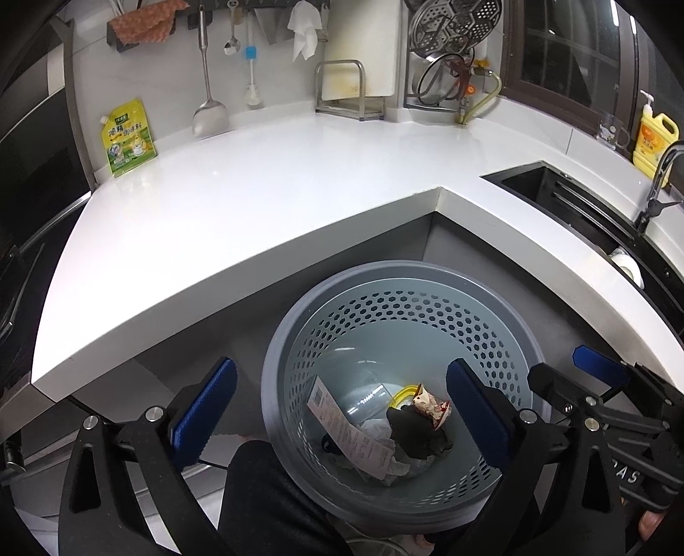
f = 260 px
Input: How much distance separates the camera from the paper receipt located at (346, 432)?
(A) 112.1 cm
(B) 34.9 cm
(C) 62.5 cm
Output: (B) 34.9 cm
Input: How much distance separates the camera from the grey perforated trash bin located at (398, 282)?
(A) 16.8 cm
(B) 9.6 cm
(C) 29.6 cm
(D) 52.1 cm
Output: (C) 29.6 cm
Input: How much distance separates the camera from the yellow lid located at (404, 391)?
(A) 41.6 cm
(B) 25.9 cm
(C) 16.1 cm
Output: (A) 41.6 cm
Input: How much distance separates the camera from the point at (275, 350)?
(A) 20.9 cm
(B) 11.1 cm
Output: (A) 20.9 cm
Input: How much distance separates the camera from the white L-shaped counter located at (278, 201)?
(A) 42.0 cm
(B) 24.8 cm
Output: (B) 24.8 cm
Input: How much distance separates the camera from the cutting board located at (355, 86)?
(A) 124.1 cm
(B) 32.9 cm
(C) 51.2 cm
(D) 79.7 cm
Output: (C) 51.2 cm
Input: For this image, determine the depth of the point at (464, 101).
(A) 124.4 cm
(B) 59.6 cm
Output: (B) 59.6 cm
